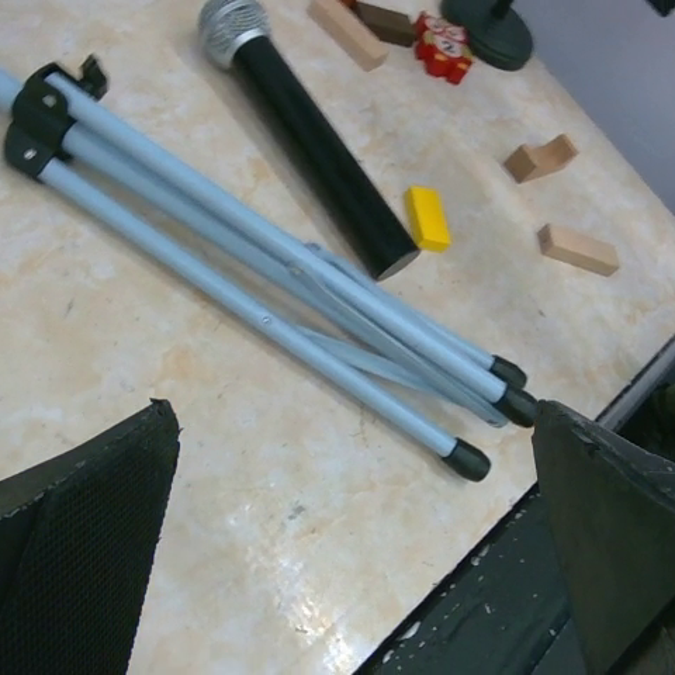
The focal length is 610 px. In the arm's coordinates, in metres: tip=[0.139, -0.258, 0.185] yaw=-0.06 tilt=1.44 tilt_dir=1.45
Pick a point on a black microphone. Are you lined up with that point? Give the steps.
Black microphone: at (239, 41)
Going straight down, the gripper lands at: (197, 558)
Gap right in the image: about -0.027 m, after correcting for the viewing angle (in raw pixels, the point is right of the landing spot)
Gap up in the image: about 0.328 m
Image right, in the arm's axes = (cos(yaw), sin(yaw)) = (cos(-0.06), sin(-0.06)) = (0.998, -0.060)
Image up, in the arm's axes = (-sin(yaw), cos(yaw)) = (0.060, 0.998)
Move = gap right * image right + gap up * image up = -0.027 * (0.998, -0.060) + 0.328 * (0.060, 0.998) = (-0.007, 0.329) m
Target = tip + move = (0.139, -0.258) + (-0.007, 0.329) = (0.132, 0.071) m
Distance to move = sqrt((-0.007)^2 + 0.329^2) = 0.329 m
Lined up (within 0.02 m)? 0.329 >= 0.02, so no
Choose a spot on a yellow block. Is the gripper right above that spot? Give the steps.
Yellow block: at (431, 231)
Going straight down, the gripper lands at: (197, 558)
Gap right in the image: about 0.135 m
Gap up in the image: about 0.240 m
Image right, in the arm's axes = (cos(yaw), sin(yaw)) = (cos(-0.06), sin(-0.06)) = (0.998, -0.060)
Image up, in the arm's axes = (-sin(yaw), cos(yaw)) = (0.060, 0.998)
Move = gap right * image right + gap up * image up = 0.135 * (0.998, -0.060) + 0.240 * (0.060, 0.998) = (0.149, 0.231) m
Target = tip + move = (0.139, -0.258) + (0.149, 0.231) = (0.288, -0.027) m
Distance to move = sqrt(0.149^2 + 0.231^2) = 0.275 m
Lined up (within 0.02 m)? 0.275 >= 0.02, so no
